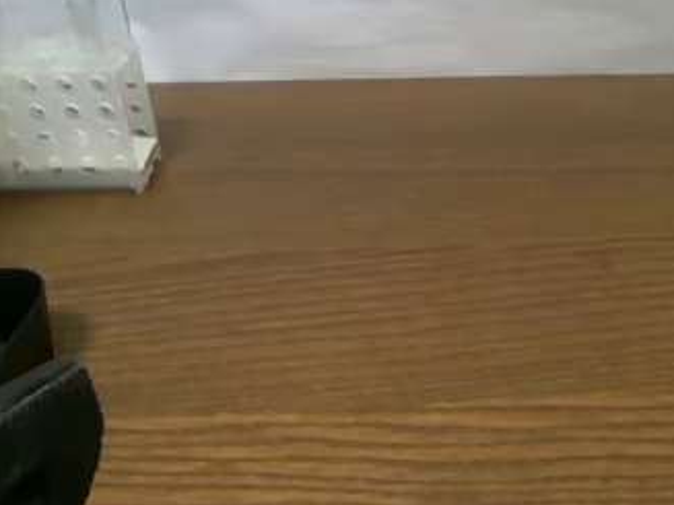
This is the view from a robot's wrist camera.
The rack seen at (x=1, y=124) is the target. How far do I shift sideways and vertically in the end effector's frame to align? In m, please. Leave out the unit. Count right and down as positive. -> (-0.280, 0.092)
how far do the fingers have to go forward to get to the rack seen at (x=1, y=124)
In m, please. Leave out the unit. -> 0.328
